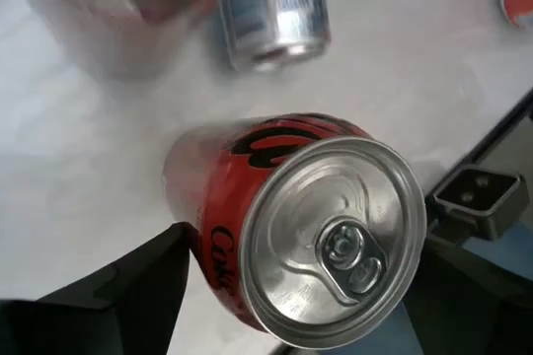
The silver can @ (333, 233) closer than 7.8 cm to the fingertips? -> yes
